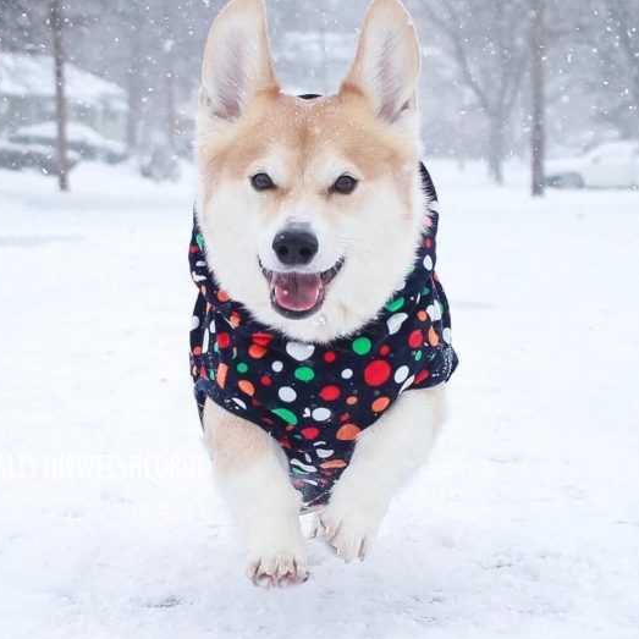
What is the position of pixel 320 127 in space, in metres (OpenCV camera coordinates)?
(0.00, -0.55, 3.16)

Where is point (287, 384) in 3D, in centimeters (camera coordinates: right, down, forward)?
(-9, 18, 301)

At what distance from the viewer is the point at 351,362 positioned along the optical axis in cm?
303

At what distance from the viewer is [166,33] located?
43023 mm

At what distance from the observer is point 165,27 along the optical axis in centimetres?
4227

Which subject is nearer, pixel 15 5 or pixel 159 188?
pixel 15 5

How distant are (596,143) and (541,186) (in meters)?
22.8

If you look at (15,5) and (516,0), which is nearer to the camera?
(15,5)

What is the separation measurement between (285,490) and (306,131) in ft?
3.31

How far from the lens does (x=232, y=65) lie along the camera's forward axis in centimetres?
335

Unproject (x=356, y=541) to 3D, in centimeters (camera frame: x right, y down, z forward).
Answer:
(9, 57, 286)

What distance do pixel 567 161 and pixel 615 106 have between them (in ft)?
28.7

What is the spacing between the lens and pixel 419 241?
3.24 meters

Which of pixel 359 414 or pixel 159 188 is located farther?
pixel 159 188

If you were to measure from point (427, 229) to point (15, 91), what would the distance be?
5205cm

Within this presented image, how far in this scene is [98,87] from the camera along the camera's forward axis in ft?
186

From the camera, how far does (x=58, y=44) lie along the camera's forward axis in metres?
24.6

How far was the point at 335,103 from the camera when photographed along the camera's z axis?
129 inches

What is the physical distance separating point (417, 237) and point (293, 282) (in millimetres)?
479

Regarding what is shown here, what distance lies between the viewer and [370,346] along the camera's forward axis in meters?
3.05

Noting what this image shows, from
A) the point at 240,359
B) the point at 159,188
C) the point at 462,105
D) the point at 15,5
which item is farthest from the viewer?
the point at 462,105

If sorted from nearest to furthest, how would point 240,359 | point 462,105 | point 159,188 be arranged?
point 240,359 → point 159,188 → point 462,105

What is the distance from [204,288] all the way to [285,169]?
44 centimetres
